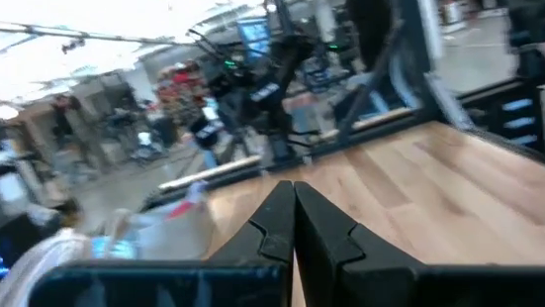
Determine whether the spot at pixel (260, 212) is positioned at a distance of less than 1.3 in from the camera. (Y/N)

N

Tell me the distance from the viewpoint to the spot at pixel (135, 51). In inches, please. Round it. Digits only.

171

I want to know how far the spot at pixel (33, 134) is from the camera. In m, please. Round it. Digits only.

4.24

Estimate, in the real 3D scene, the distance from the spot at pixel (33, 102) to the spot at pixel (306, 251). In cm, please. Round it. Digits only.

529

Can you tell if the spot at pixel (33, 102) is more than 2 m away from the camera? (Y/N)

Y

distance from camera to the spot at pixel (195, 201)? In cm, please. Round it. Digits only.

55

